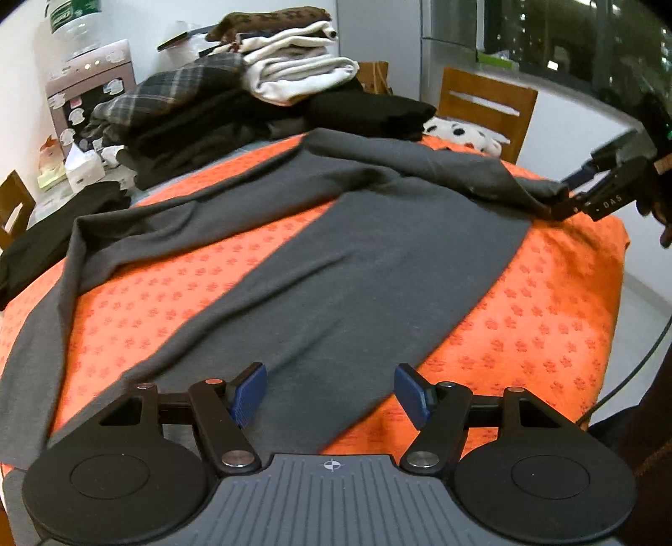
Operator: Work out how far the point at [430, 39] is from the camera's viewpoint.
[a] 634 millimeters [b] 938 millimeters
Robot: b
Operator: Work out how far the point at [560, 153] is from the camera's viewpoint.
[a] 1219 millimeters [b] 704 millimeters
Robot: a
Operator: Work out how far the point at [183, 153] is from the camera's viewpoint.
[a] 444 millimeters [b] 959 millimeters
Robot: a
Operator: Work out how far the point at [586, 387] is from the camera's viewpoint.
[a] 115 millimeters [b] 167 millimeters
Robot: b
